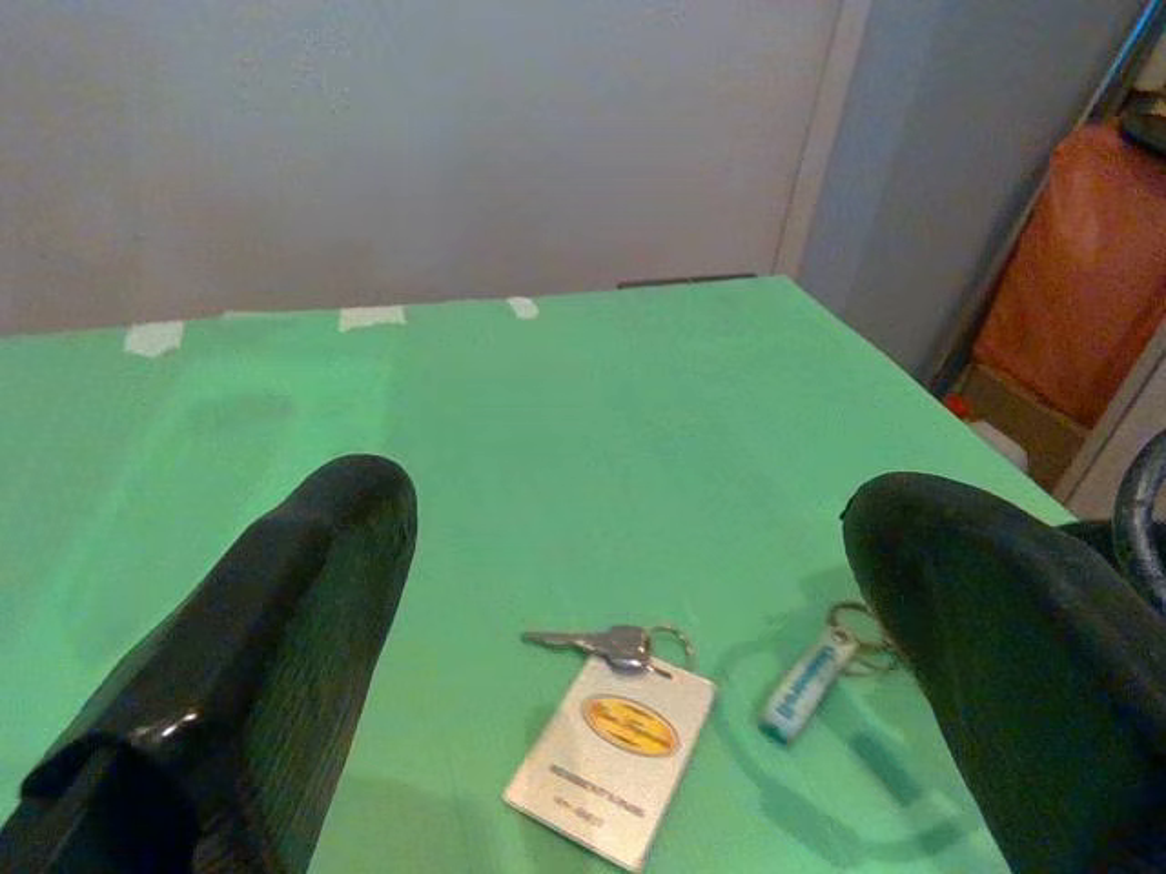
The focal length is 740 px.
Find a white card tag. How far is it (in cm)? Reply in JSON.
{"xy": [602, 772], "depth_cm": 26.1}
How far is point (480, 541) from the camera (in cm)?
35.3
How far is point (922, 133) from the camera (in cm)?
83.9
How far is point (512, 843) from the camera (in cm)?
24.2
